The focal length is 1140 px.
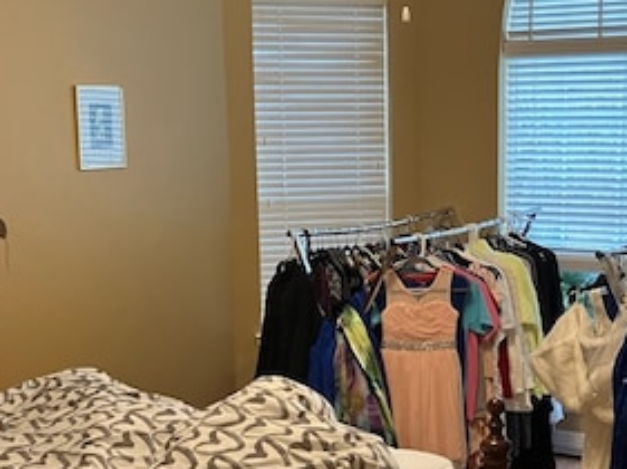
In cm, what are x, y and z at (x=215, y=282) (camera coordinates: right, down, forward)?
(-44, 22, 525)

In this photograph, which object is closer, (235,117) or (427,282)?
(427,282)

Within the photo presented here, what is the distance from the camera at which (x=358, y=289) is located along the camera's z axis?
4265mm

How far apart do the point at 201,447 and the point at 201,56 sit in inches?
110

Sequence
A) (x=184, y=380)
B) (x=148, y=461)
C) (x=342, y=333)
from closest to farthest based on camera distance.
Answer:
(x=148, y=461), (x=342, y=333), (x=184, y=380)

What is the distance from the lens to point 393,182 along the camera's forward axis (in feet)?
18.4

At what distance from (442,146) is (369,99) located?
42 centimetres

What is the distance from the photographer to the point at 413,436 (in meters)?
4.23

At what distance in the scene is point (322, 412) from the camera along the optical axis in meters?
2.80

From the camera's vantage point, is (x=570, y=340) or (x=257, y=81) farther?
(x=257, y=81)

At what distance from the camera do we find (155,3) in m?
4.88

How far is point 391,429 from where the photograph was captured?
421cm

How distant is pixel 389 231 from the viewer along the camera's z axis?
17.3 feet

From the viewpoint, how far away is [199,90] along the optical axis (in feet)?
16.8

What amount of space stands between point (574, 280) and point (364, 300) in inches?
57.5

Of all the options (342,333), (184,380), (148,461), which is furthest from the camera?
(184,380)

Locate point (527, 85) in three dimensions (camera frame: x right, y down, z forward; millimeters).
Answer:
(1015, -701, 5420)

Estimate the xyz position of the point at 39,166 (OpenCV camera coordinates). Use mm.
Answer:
(-1020, -249, 4387)

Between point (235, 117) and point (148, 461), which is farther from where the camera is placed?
point (235, 117)

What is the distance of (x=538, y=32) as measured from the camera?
17.6 ft

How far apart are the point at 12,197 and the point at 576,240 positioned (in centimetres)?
258

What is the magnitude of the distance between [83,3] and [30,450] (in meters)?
2.04

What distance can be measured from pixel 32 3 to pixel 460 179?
2193 millimetres
